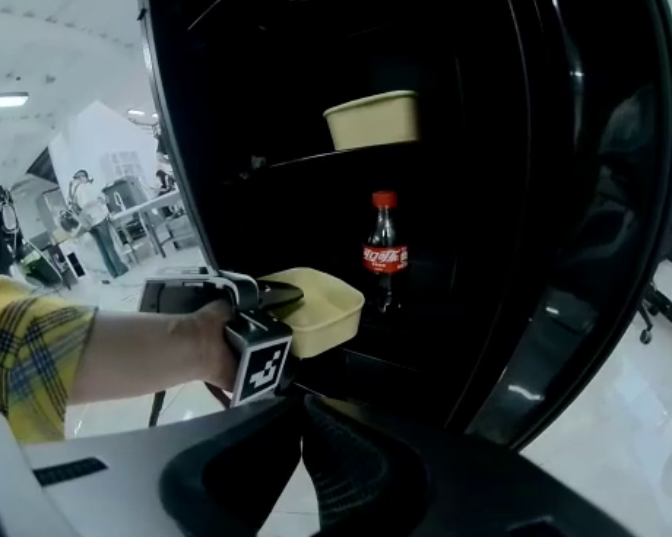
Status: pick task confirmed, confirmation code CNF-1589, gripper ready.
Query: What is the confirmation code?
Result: CNF-1589
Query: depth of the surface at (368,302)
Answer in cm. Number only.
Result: 31.0
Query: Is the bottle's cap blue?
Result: No, the bottle's cap is red.
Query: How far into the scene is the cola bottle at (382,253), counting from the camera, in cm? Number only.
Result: 25.4
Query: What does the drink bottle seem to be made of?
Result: It seems to be made of clear plastic.
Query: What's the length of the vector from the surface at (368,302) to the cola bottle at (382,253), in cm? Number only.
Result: 8.6
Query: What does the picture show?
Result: A person in a plaid sleeve uses a hand-held gripper to hold a pale container by a dark cabinet with a drink and another container inside, in a bright indoor workspace.
